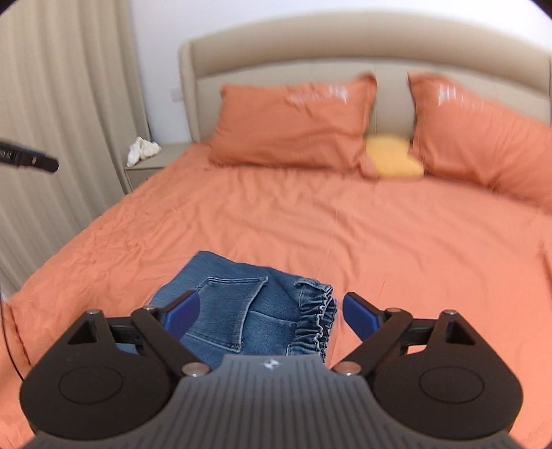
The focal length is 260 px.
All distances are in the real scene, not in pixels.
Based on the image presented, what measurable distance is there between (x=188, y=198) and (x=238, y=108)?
0.421m

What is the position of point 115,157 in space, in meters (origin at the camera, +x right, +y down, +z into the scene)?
(-0.942, -0.427, 1.216)

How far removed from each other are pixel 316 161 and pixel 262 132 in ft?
0.764

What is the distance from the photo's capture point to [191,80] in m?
1.095

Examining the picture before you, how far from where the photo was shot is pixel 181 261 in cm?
63.7

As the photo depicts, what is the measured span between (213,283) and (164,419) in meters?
0.468

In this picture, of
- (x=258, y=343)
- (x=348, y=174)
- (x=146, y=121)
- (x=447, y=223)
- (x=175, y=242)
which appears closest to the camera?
(x=258, y=343)

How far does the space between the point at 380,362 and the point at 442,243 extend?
59.8 cm

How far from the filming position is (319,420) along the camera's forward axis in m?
0.040

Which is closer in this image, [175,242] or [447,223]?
[447,223]

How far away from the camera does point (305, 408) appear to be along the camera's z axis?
4.3 cm

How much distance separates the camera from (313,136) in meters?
0.802

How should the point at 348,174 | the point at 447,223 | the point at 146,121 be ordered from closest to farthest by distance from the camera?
the point at 447,223
the point at 348,174
the point at 146,121

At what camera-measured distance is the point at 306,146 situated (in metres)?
0.826

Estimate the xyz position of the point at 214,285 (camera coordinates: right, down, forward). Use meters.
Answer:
(-0.126, 0.106, 0.485)

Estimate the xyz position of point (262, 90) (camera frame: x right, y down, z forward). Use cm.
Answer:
(-6.9, -58.0, 93.8)

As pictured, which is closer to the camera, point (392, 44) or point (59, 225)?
point (392, 44)

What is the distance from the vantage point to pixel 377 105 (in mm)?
844

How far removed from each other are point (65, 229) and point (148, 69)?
104.8cm

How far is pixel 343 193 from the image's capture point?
750mm

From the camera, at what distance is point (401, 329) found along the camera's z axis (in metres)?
0.074

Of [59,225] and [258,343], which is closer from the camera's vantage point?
[258,343]

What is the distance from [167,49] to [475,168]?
5.151 feet
